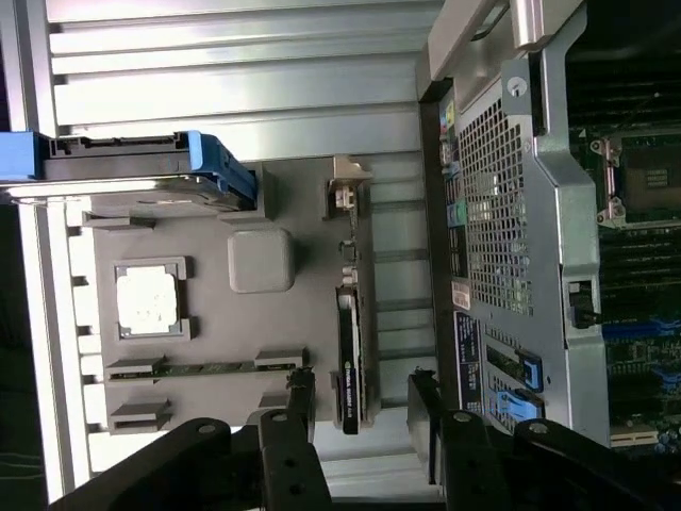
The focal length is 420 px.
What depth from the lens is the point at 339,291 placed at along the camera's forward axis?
0.26 m

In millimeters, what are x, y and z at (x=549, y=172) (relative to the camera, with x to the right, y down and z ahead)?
(88, -37, 175)

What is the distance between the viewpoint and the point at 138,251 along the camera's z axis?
32.6cm

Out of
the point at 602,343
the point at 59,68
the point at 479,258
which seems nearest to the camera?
the point at 602,343

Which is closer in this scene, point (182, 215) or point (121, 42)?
point (182, 215)

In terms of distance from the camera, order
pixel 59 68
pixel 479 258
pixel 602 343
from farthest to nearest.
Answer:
1. pixel 59 68
2. pixel 479 258
3. pixel 602 343

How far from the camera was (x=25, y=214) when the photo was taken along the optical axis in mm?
329

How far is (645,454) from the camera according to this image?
0.33 meters

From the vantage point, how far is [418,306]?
338 millimetres

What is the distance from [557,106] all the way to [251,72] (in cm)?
23.5

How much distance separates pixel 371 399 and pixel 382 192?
16.3cm

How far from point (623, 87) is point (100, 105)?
0.41 meters

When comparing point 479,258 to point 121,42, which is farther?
point 121,42

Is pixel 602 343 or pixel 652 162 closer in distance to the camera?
pixel 602 343

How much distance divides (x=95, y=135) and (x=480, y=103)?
0.954ft

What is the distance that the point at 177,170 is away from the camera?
179 millimetres

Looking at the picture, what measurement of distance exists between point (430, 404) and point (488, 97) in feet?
0.58

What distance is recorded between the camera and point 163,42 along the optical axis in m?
0.33

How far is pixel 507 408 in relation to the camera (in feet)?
0.72

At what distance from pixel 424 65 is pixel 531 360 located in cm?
21.0

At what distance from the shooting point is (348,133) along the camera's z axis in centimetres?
33.1

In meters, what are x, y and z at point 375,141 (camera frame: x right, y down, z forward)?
(0.028, -0.095, 0.332)

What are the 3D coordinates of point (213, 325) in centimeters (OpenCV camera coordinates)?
(-9.9, 5.1, 32.9)
